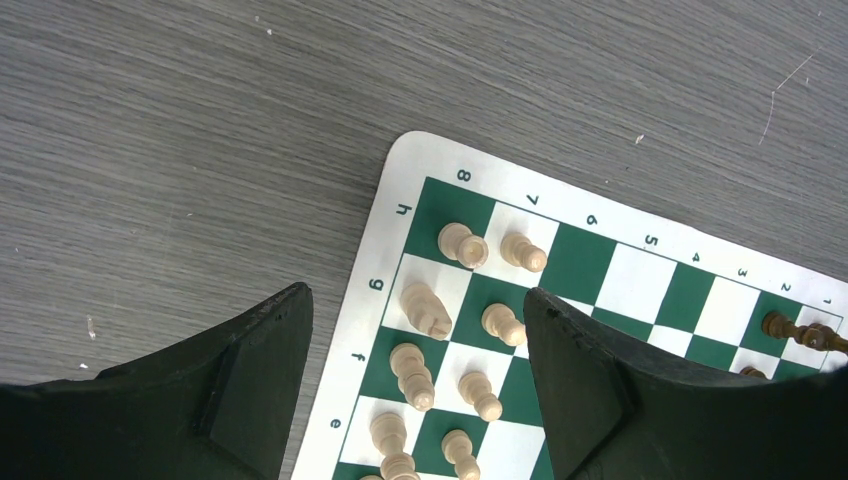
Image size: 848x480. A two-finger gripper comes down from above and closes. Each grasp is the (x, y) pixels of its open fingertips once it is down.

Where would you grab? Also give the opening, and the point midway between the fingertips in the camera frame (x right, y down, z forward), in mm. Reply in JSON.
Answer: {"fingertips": [[469, 321], [529, 317]], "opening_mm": 32, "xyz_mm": [38, 38, 216]}

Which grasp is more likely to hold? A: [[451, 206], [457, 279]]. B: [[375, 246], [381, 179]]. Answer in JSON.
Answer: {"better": "A", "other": "misses"}

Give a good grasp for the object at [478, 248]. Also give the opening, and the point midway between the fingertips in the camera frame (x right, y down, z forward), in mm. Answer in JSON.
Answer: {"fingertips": [[422, 241], [490, 245]], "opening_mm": 33, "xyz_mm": [15, 0, 202]}

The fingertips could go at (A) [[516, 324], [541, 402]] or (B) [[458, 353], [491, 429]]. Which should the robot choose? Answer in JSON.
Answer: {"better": "B", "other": "misses"}

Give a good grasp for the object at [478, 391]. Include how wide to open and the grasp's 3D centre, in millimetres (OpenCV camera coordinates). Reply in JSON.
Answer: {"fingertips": [[448, 410], [505, 368]], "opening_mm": 36, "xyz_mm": [27, 75, 219]}

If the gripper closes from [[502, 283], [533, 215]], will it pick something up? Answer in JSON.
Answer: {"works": true}

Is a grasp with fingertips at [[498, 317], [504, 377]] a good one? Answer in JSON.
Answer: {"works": false, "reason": "misses"}

